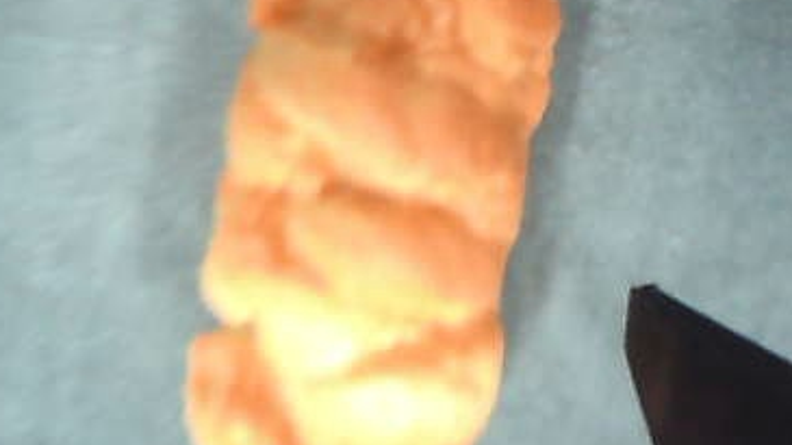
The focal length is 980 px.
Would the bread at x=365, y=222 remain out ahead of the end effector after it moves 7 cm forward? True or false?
false

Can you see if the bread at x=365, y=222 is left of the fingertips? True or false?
false

